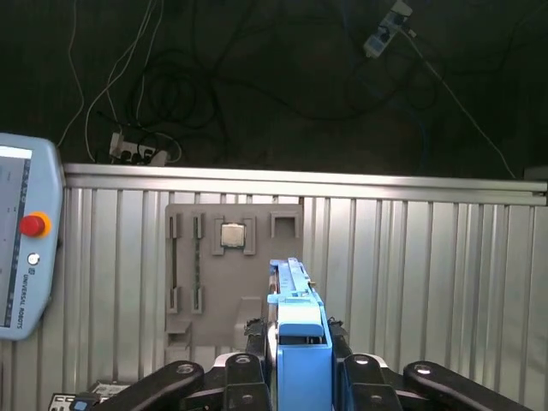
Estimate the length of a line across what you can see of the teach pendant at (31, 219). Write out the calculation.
Physical span ≈ 28.2 cm
Opposite edges: (31, 137), (31, 332)
Apparent span = 332 − 137 = 195 px
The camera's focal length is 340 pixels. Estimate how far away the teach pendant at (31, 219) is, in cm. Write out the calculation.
Depth = focal length × physical span / apparent span = 340 × 28.2 / 195 = 49.2 cm
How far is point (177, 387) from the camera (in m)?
0.10
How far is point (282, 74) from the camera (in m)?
1.31
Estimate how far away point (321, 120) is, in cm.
132.3
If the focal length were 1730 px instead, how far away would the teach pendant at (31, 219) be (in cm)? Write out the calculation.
Depth = focal length × physical span / apparent span = 1730 × 28.2 / 195 = 250.2 cm
